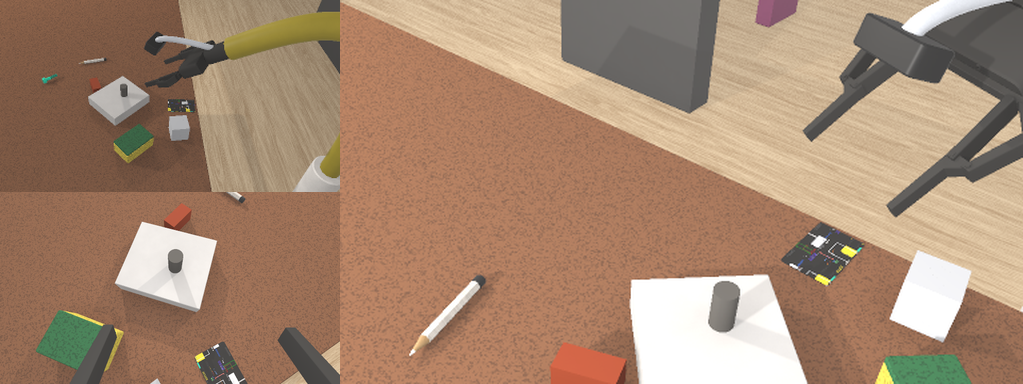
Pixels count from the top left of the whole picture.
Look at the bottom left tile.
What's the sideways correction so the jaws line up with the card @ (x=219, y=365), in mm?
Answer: right by 58 mm
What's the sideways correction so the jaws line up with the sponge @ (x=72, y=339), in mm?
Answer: left by 152 mm
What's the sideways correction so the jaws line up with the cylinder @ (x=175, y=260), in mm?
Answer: left by 12 mm
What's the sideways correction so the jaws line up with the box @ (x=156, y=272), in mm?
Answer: left by 43 mm
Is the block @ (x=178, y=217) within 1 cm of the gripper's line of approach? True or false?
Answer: false
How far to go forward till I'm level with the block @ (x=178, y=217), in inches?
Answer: approximately 9.5 in
